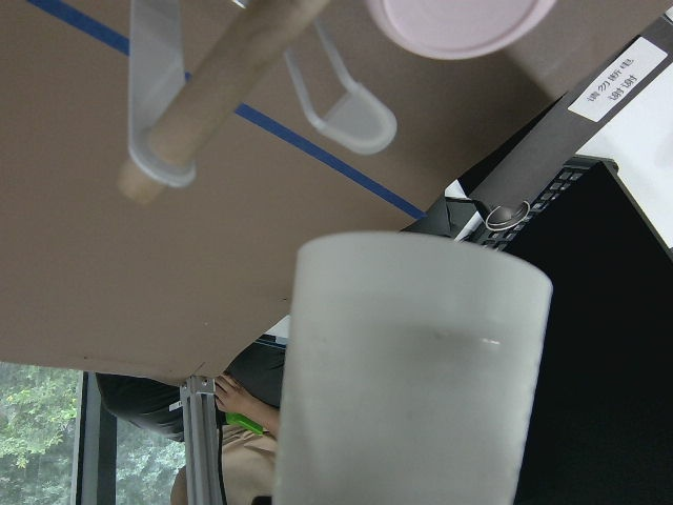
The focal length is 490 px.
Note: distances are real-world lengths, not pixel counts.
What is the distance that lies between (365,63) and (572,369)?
1.000 ft

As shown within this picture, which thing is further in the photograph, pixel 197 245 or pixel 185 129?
pixel 197 245

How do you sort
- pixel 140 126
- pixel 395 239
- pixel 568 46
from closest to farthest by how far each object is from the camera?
pixel 395 239, pixel 140 126, pixel 568 46

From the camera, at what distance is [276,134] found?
356 millimetres

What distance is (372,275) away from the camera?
0.110m

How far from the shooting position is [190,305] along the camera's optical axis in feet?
1.664

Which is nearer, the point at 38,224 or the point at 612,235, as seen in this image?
the point at 38,224

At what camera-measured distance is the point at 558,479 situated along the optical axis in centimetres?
41.3

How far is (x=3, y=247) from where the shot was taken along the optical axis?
1.250 feet

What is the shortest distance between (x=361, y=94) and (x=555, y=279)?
358 mm

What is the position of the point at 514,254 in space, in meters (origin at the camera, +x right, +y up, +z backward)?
(0.180, -0.003, -0.493)

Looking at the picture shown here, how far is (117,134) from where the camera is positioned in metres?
0.324

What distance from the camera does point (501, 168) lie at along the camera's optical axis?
50.5cm

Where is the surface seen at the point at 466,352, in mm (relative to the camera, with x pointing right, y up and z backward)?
(28, -22, -107)

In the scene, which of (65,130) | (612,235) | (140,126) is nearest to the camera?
(140,126)

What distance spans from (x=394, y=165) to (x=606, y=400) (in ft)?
0.830

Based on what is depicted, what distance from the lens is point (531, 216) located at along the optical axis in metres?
0.678

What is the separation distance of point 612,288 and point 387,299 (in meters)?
0.356

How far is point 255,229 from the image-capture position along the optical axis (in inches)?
17.13

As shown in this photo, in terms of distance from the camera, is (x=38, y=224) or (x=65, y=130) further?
(x=38, y=224)

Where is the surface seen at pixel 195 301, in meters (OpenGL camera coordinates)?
(-0.147, -0.052, -0.502)

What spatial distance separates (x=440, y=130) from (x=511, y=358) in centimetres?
30.7

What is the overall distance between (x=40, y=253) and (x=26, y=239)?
0.061ft
